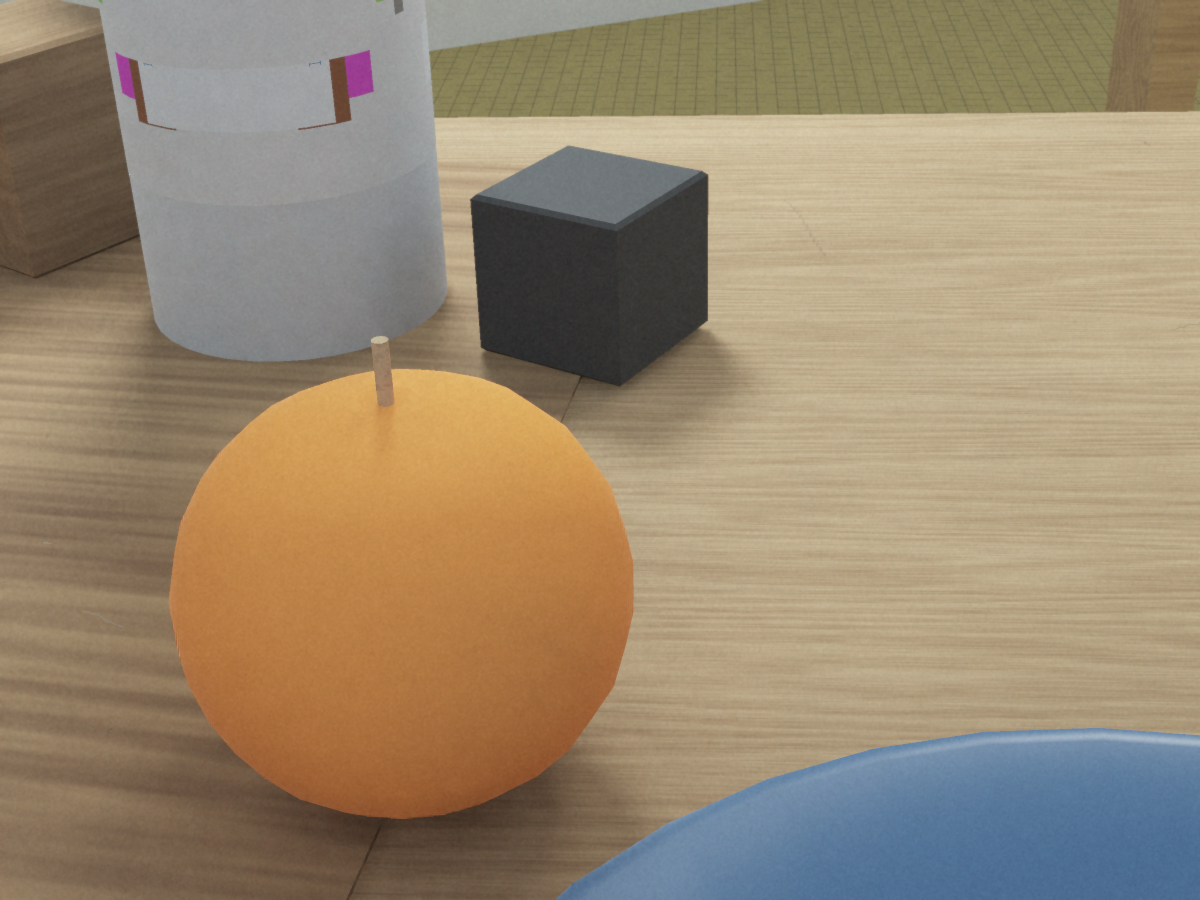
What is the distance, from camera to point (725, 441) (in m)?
0.368

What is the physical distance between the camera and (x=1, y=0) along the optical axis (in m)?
2.799

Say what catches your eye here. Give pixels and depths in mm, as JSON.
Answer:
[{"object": "block", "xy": [591, 262], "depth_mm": 377}]

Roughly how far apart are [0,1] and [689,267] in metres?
2.698

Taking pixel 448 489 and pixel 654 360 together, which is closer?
pixel 448 489

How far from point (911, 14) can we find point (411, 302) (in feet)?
9.942

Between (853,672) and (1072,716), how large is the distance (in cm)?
3.7

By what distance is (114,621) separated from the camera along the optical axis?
313mm

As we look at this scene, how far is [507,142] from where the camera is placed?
0.544 meters

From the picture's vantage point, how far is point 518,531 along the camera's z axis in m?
0.234

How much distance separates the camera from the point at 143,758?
0.279m

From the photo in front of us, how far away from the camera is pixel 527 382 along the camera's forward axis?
0.393 m

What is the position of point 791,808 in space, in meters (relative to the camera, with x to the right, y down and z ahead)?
(0.027, 0.050, 0.236)

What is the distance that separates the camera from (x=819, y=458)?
1.182ft

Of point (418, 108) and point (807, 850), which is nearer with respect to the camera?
point (807, 850)

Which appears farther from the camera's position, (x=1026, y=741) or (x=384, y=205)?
(x=384, y=205)

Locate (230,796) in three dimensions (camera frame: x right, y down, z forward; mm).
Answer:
(-59, 56, 270)

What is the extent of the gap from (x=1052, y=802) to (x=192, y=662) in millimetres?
125
